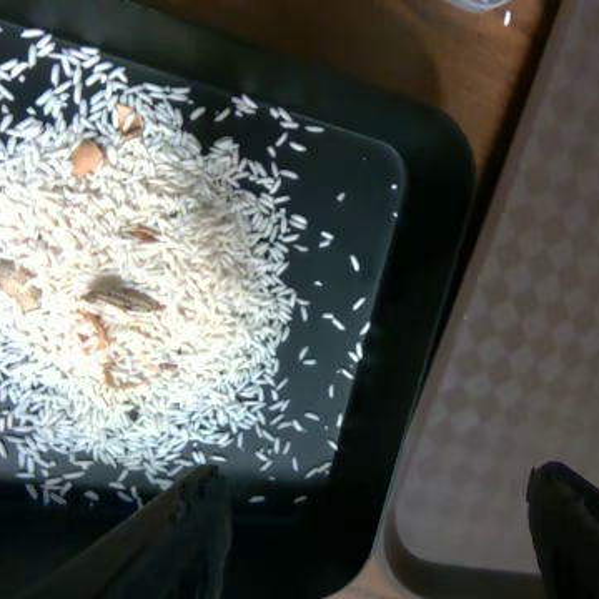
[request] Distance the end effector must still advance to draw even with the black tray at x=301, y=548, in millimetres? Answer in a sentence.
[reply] Along where the gripper points, the separation between its tips and the black tray at x=301, y=548 is 86 mm.
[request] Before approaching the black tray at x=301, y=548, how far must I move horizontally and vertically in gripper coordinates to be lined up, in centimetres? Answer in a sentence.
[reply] To line the gripper up with the black tray at x=301, y=548 in its own frame, it should move 3.0 cm to the left and 12.1 cm down.
